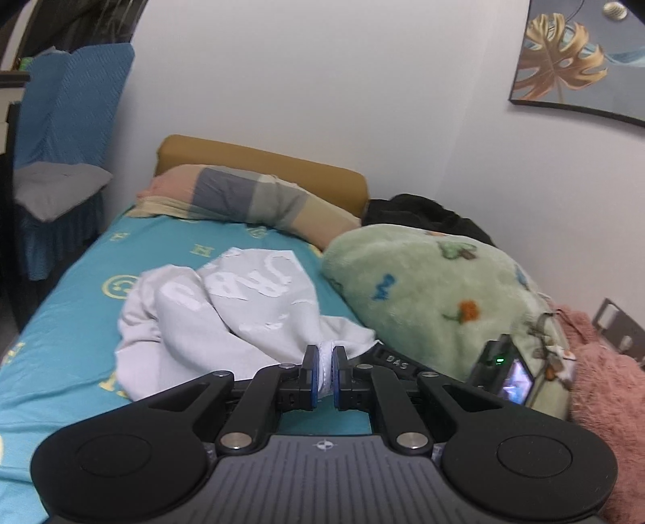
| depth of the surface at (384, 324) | 519 millimeters |
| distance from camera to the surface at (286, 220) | 816 millimeters |
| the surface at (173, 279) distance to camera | 320 millimeters |
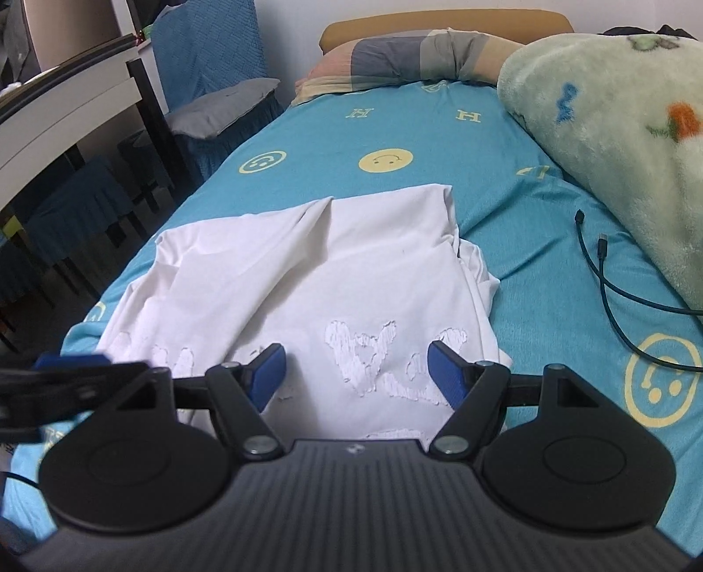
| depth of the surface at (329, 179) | 393 millimeters |
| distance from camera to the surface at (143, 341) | 167 millimeters |
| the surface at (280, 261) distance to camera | 187 millimeters |
